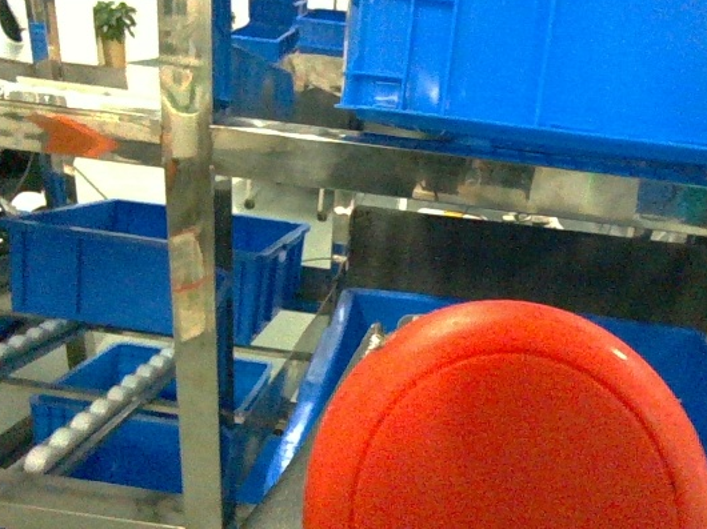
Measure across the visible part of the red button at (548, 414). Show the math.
True size ≈ 4.9 cm
Opposite edges: (323, 414), (687, 414)
Size in the image = 687 - 323 = 364 px
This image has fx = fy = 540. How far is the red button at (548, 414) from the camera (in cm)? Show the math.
Depth = focal length × true size / size in the image = 540 × 4.9 / 364 = 7.3 cm
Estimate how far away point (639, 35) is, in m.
0.349
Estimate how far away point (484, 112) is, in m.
0.359
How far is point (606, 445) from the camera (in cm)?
6.8
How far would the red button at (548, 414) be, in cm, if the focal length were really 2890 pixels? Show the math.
Depth = focal length × true size / size in the image = 2890 × 4.9 / 364 = 38.9 cm
